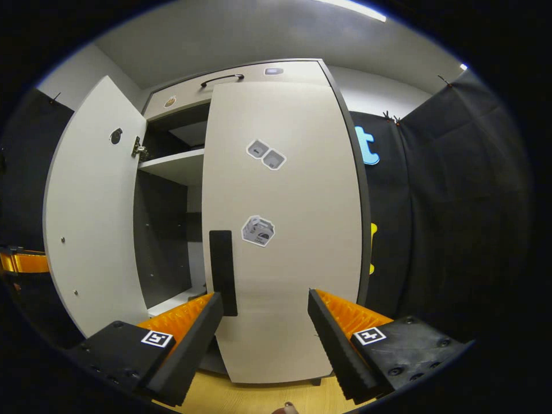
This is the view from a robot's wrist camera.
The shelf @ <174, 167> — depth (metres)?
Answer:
roughly 0.427m
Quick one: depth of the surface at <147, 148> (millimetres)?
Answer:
roughly 406mm
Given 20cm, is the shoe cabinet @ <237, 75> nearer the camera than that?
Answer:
no
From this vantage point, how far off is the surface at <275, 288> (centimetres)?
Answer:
roughly 25.1cm
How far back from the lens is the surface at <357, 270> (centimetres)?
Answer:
roughly 25.6cm
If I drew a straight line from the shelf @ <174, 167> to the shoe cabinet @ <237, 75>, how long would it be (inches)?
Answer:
roughly 12.8in
